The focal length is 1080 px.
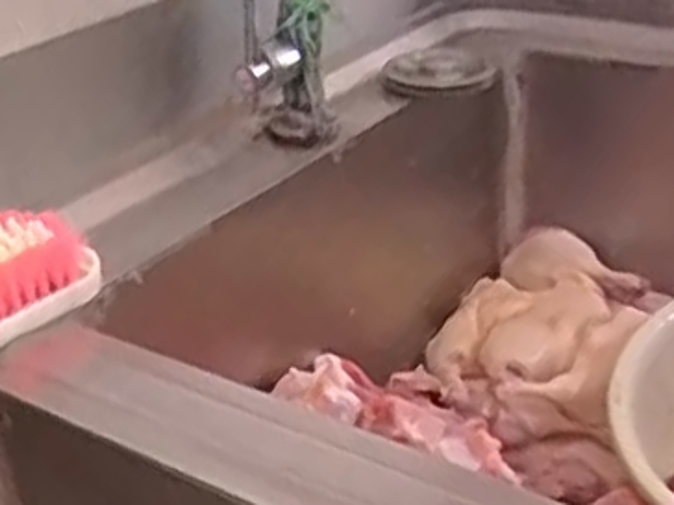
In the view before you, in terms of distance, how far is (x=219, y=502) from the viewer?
0.425 m

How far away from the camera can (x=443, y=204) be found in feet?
2.880

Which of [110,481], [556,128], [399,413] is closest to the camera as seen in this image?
[110,481]

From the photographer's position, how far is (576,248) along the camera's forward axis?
0.920m

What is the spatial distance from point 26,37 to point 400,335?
0.404 metres

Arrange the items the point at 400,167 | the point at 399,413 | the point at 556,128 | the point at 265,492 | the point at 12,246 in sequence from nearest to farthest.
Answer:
the point at 265,492
the point at 12,246
the point at 399,413
the point at 400,167
the point at 556,128

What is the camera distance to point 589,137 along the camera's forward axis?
942 millimetres

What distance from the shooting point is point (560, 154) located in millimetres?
974

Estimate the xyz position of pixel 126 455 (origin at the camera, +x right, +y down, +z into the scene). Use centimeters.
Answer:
(-8.8, 8.6, 44.8)

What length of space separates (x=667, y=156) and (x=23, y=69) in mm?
545

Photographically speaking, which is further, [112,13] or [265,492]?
[112,13]

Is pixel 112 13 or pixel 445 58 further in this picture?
pixel 445 58

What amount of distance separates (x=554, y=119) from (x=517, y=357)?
22.9cm

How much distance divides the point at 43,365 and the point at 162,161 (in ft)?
0.725

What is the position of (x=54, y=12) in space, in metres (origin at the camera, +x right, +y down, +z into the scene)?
(-0.159, -0.135, 0.609)

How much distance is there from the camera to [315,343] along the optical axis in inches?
31.30

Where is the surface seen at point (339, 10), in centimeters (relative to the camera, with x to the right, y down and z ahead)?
(0.2, -19.5, 87.5)

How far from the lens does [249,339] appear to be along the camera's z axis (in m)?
0.744

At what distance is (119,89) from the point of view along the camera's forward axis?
0.658 metres

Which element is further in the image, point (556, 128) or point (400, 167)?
point (556, 128)

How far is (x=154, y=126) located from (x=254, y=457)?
313 millimetres

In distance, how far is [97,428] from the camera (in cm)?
45.6
